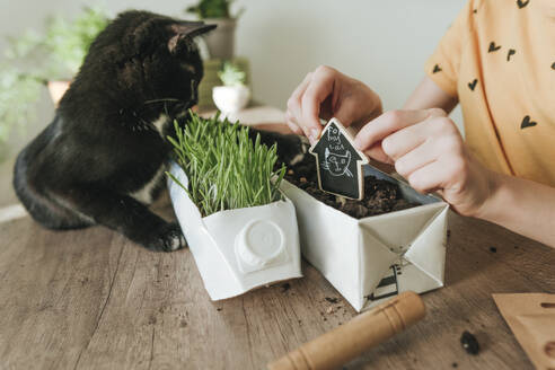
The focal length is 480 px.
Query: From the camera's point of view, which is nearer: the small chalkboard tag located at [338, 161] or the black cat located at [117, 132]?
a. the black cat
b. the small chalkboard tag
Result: b. the small chalkboard tag
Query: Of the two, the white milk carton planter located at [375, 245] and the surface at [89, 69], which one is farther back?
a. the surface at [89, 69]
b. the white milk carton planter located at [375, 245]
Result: a. the surface at [89, 69]
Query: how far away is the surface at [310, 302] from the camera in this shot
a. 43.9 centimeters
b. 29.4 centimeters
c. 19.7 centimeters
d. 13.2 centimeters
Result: a. 43.9 centimeters
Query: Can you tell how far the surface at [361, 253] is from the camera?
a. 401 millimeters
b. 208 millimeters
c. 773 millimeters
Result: a. 401 millimeters
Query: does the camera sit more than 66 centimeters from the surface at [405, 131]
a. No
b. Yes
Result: a. No
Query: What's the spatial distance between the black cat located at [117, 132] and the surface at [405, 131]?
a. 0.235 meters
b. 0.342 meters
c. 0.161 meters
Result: b. 0.342 meters
